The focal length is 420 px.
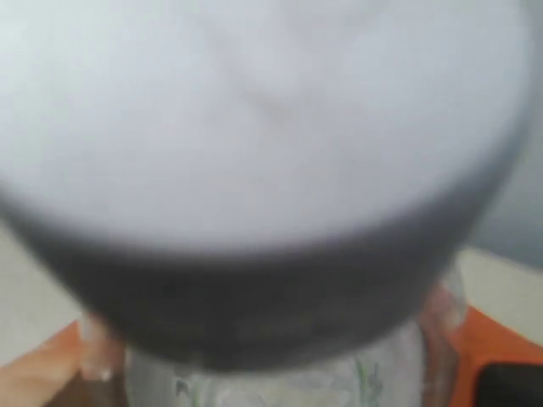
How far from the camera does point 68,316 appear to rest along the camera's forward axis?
51.7cm
